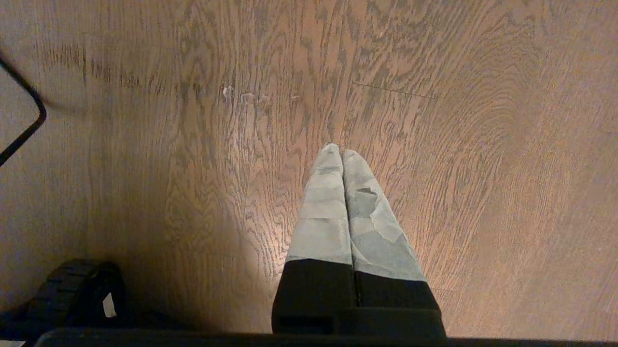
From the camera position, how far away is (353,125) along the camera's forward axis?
19.36 inches

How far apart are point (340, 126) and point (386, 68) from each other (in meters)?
0.11

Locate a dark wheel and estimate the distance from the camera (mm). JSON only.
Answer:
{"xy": [72, 294], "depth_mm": 446}

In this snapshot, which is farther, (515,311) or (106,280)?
(515,311)

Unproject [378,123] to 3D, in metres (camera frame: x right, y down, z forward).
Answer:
(0.105, -0.082, 0.492)

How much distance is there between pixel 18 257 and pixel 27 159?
0.624 feet

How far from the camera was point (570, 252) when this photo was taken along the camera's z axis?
0.57 metres

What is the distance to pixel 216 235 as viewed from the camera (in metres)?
0.54

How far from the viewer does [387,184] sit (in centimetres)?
52.1

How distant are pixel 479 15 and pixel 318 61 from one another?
0.24m

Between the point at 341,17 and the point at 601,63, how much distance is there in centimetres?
40.4

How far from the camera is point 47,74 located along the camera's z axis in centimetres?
46.4

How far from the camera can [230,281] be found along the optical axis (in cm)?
57.2

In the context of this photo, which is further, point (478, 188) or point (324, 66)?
point (478, 188)

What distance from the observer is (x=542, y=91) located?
1.585 ft

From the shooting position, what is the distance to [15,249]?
0.55 meters

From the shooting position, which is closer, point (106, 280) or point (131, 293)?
point (106, 280)

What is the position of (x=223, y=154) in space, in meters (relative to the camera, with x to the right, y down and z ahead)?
(-0.141, -0.034, 0.503)
